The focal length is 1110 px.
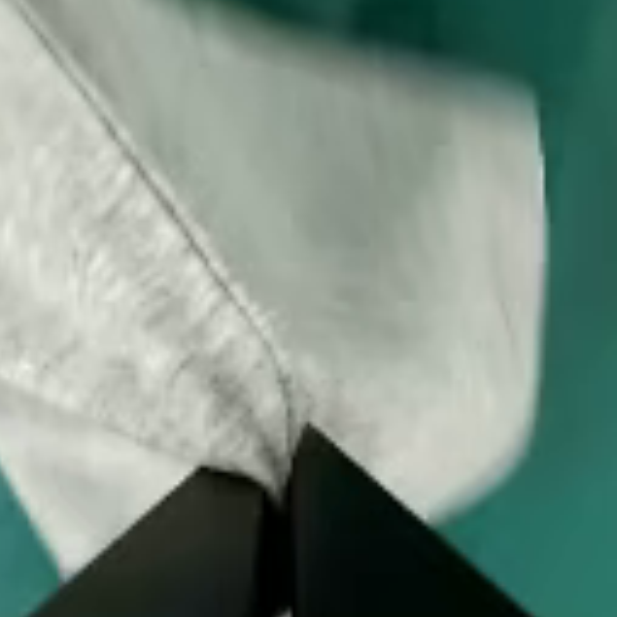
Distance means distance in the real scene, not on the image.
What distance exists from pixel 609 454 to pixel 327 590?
23.6 cm

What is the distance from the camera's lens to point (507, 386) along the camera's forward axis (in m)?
0.319

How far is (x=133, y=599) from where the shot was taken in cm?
10.8

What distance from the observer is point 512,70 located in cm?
30.2

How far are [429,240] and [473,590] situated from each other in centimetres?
19.4

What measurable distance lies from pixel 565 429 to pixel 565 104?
95 millimetres

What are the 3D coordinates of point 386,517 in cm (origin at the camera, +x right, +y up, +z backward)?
(0.9, -2.4, -13.0)

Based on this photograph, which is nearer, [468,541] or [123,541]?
[123,541]

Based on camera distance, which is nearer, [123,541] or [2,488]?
[123,541]

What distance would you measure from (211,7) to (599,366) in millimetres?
150

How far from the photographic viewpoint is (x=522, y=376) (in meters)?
0.320

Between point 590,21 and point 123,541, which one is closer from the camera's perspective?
point 123,541

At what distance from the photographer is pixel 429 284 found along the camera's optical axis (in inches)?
11.89

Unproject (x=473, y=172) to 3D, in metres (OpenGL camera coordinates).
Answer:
(0.044, 0.036, -0.301)

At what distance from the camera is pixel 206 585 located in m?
0.112

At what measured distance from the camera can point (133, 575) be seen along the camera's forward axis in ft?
0.373

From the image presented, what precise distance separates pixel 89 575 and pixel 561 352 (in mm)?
233

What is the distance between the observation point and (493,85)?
303 mm

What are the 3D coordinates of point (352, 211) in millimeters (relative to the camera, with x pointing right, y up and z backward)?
(11, 26, -294)

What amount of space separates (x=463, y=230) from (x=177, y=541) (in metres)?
0.195

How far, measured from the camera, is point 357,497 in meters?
0.135
